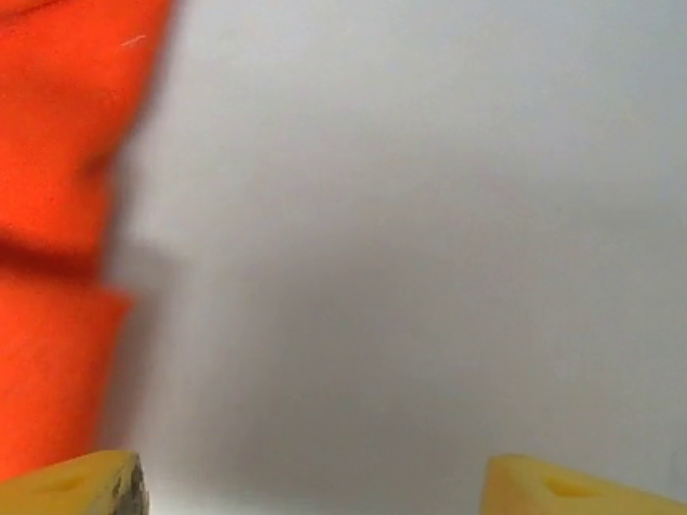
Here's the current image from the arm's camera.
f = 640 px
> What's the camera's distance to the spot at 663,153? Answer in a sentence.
The spot at 663,153 is at a depth of 13.1 centimeters.
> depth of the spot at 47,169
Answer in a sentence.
The range from the camera to the spot at 47,169 is 11.8 centimeters.
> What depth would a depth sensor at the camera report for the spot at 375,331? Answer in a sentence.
The range from the camera to the spot at 375,331 is 12.7 centimeters.
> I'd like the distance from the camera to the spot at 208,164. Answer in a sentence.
The z-distance from the camera to the spot at 208,164 is 12.6 centimeters.
